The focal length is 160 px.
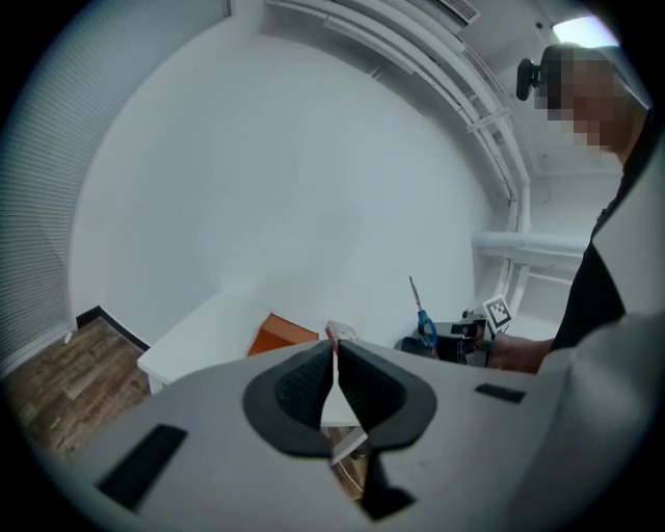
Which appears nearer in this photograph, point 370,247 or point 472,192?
point 370,247

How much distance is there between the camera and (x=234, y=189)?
2.206ft

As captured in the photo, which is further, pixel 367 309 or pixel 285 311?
pixel 367 309

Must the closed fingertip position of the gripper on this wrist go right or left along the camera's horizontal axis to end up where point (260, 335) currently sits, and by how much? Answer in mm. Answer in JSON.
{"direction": "left", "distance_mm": 271}

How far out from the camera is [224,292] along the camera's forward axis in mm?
733

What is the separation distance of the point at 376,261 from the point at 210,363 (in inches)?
36.02

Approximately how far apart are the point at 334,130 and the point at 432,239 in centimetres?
99.9

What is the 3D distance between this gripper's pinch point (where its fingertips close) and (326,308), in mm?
820

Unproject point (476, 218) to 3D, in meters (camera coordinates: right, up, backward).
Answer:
(1.421, 0.457, -1.205)

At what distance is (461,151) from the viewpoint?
1.056m

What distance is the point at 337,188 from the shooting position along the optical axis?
815 millimetres

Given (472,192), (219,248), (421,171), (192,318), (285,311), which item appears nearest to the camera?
(192,318)

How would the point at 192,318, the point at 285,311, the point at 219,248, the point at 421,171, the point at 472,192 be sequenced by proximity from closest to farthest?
the point at 192,318 < the point at 219,248 < the point at 285,311 < the point at 421,171 < the point at 472,192

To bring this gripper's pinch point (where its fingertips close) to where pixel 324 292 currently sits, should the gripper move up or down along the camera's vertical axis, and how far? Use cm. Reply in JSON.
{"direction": "down", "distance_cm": 10.6}

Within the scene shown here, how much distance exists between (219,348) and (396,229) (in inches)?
41.83

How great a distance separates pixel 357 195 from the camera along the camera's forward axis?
2.796 feet

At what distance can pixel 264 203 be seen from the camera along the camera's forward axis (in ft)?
2.385

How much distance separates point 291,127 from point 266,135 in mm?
147

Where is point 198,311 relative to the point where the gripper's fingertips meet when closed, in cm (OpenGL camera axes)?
(-52.7, -12.7, -37.6)

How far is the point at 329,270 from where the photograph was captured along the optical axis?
34.40 inches

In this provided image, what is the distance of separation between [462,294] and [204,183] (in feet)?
7.138

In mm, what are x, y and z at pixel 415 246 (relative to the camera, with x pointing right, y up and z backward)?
(569, 125, -1014)

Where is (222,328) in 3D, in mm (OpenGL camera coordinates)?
(-405, -237, -485)

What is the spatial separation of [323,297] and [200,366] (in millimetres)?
668

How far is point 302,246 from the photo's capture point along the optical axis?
2.671ft

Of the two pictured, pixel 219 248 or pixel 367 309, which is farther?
pixel 367 309

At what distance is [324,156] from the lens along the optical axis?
2.519ft
